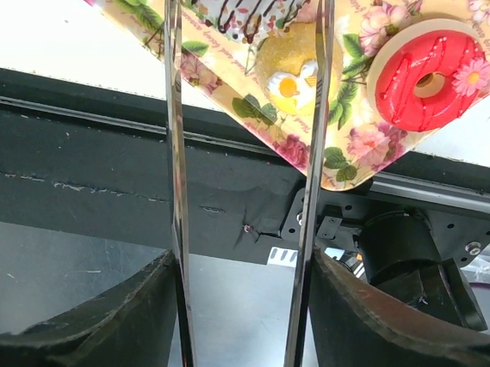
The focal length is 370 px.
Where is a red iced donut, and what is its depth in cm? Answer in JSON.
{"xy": [424, 94], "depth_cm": 23.4}
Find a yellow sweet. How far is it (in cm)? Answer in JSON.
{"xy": [284, 68], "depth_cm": 21.7}
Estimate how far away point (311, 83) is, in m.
0.22
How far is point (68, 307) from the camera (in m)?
0.47
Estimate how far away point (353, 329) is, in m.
0.08
